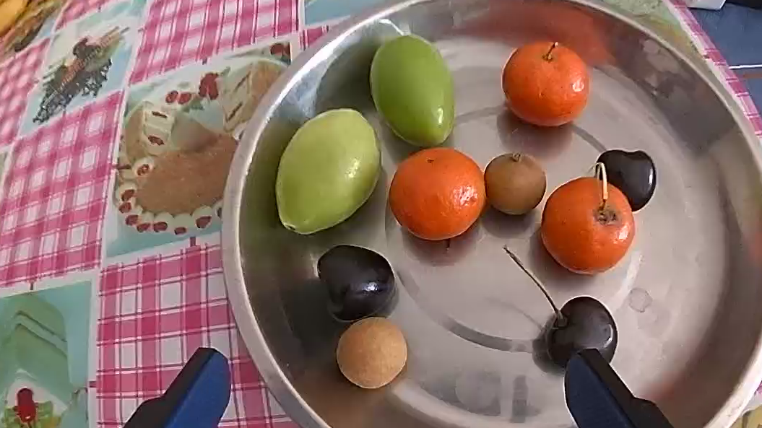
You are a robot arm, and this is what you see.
Input: Turn the image a quarter turn counterclockwise. Which of the dark cherry at (631, 170) or the small brown fruit at (370, 349) would then be further right?
(A) the dark cherry
(B) the small brown fruit
Output: (B)
Input: Turn the photo upside down with a half-turn. Is the dark cherry at (631, 170) then to the right or left of the small brown fruit at (370, 349)?
(A) right
(B) left
Output: (B)
Input: Scanning this photo from top to bottom, which do you reach first, the small brown fruit at (370, 349) or the dark cherry at (631, 170)?
(A) the small brown fruit
(B) the dark cherry
Output: (B)
Input: If a sheet slid horizontally across the camera's lens and covered the small brown fruit at (370, 349) before the dark cherry at (631, 170), which side did it come in from, right or left?
(A) right
(B) left
Output: (B)
